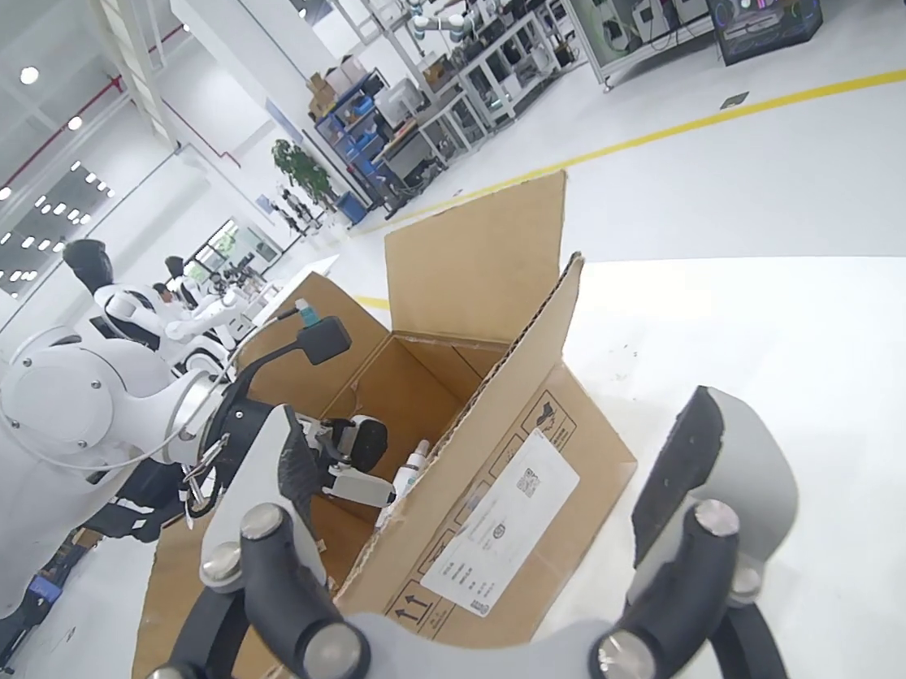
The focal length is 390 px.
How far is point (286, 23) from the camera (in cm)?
506.4
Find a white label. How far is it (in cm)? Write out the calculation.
Position in the image: (479, 563)
Edge pixels: (451, 600), (560, 454)
Span in the image = √((560 - 451)² + (600 - 454)²) = 182 px
True span ≈ 12.6 cm
Depth = focal length × true span / span in the image = 390 × 12.6 / 182 = 27.0 cm
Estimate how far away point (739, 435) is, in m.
0.081
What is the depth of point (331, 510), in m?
0.421
